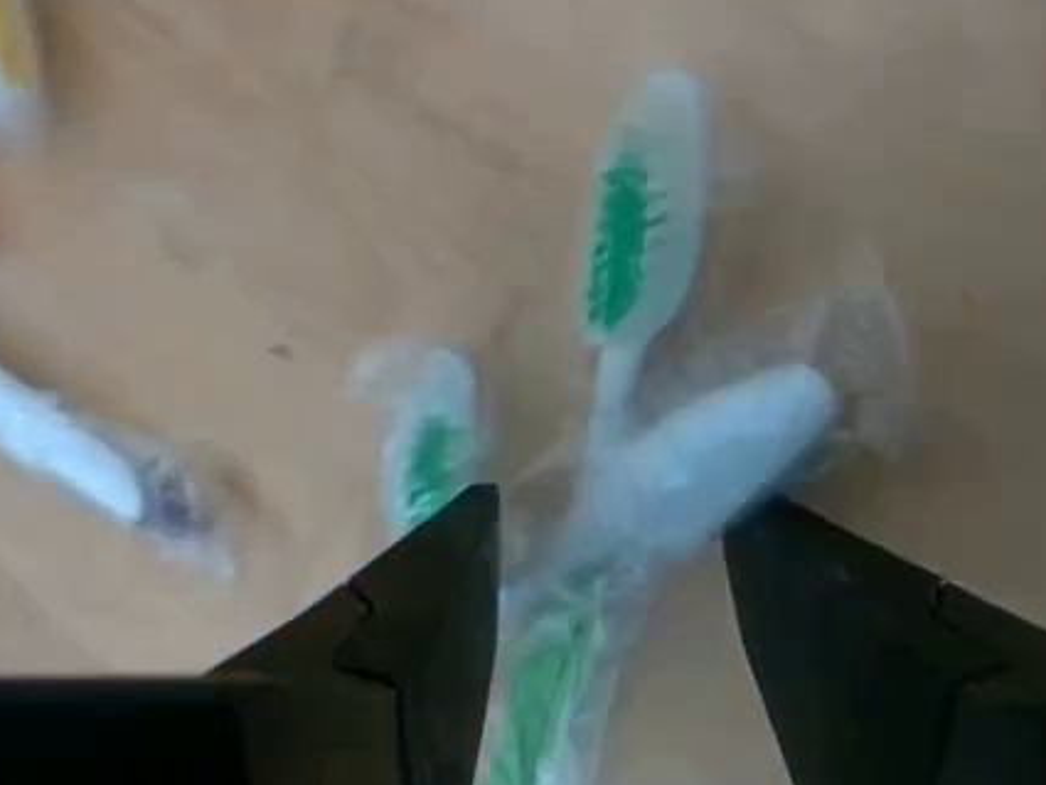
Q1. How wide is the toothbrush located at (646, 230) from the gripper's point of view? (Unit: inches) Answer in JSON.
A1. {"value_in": 0.5}

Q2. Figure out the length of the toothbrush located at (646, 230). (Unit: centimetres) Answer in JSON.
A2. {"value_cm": 4.7}

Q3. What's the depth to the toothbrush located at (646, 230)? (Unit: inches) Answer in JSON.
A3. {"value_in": 3.8}

